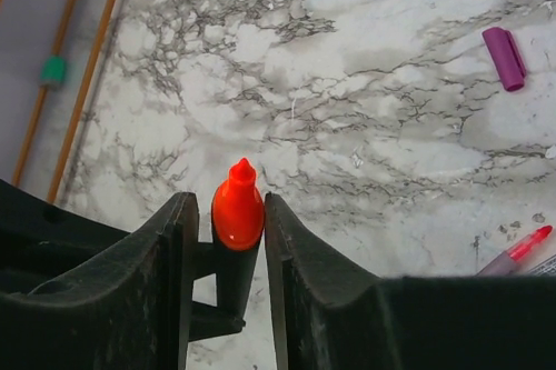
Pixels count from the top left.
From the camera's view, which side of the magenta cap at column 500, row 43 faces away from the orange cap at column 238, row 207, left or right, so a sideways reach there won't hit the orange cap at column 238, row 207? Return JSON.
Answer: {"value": "right"}
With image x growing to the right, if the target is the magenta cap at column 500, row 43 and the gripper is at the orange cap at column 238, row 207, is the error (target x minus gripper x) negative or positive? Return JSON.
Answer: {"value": "positive"}
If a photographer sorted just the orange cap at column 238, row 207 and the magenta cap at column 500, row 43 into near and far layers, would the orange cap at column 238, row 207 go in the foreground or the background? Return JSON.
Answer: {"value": "the foreground"}
